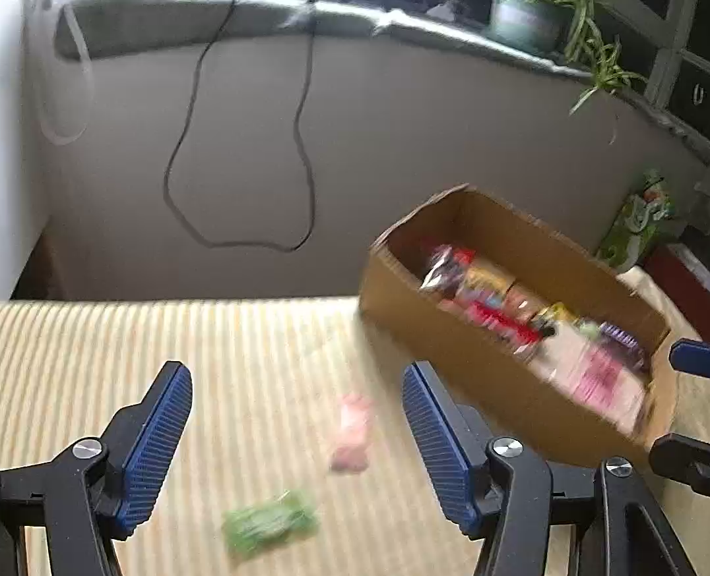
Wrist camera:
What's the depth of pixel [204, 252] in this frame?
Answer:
About 60.4 centimetres
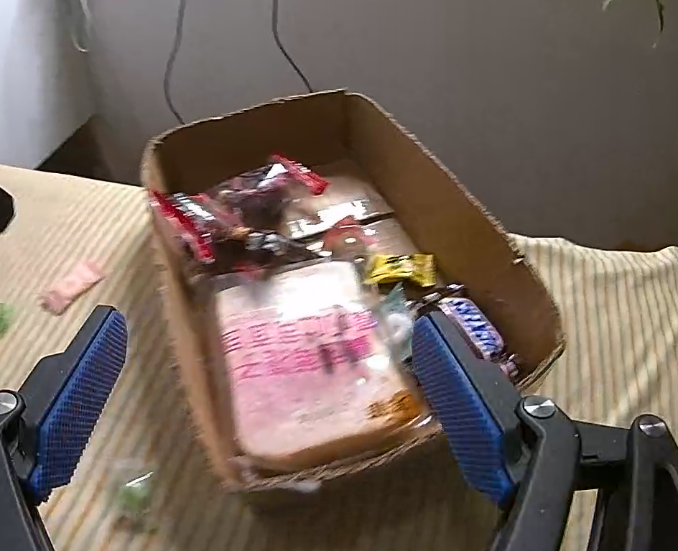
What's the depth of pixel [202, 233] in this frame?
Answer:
About 22.8 centimetres
